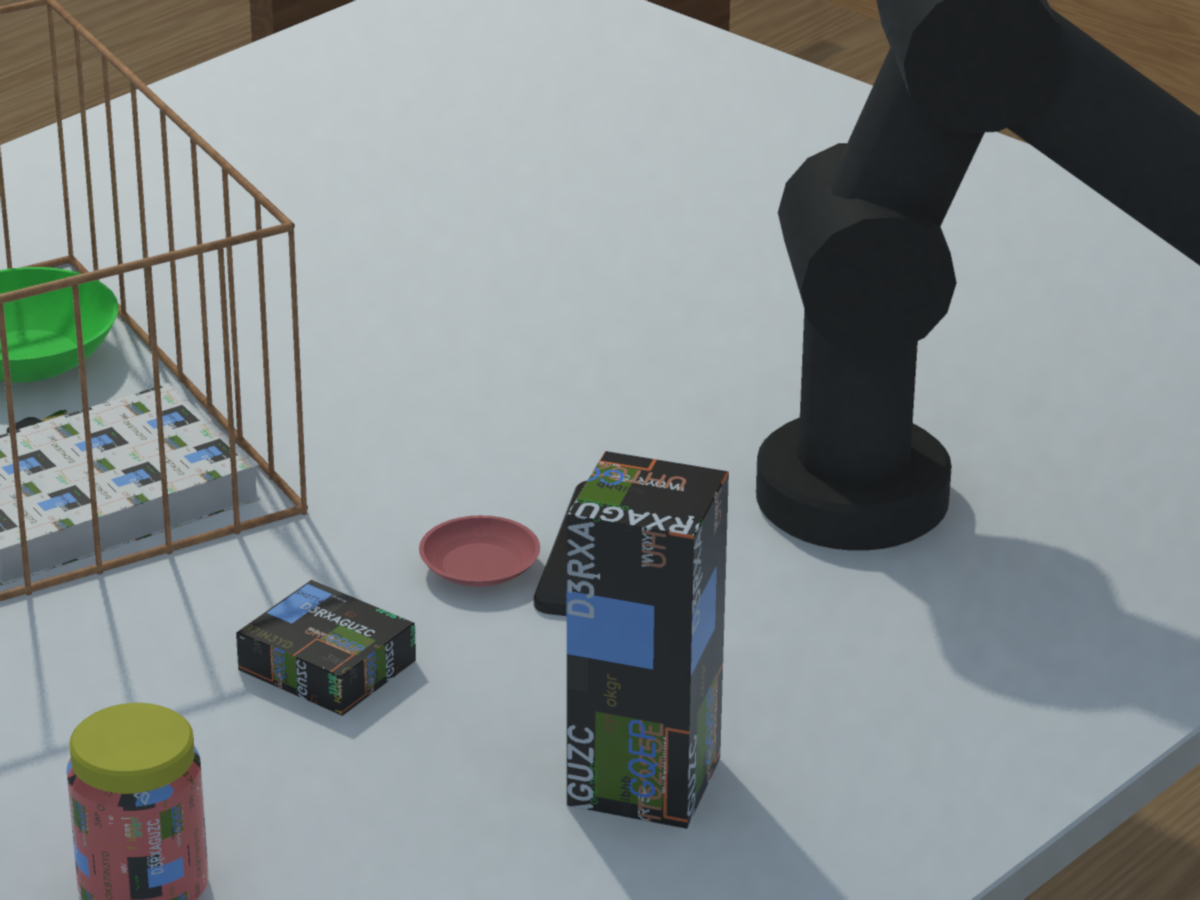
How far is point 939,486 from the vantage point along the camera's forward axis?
2.17 metres

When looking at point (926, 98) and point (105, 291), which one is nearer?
point (926, 98)

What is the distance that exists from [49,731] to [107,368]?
43.1 centimetres

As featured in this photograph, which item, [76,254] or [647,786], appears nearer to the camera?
[647,786]

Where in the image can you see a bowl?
(479, 550)

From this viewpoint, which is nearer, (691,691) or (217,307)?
(691,691)

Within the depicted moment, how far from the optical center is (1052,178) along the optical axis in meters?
2.62

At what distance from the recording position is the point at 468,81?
2.77 metres

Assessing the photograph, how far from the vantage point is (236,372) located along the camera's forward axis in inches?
88.20

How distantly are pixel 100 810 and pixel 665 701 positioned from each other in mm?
317

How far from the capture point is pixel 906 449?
2.17 m

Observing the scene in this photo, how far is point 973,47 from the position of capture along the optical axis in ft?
6.54

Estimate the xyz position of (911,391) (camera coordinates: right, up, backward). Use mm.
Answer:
(199, 37, -2152)

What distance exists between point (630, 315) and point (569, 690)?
1.935 ft

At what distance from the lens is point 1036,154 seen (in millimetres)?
2657

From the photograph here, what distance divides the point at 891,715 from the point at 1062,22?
16.97 inches

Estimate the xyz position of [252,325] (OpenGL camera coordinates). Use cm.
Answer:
(-24.9, 8.9, -241.3)

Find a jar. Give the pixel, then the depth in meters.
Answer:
(137, 805), 1.792 meters

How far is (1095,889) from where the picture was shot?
295.0 centimetres
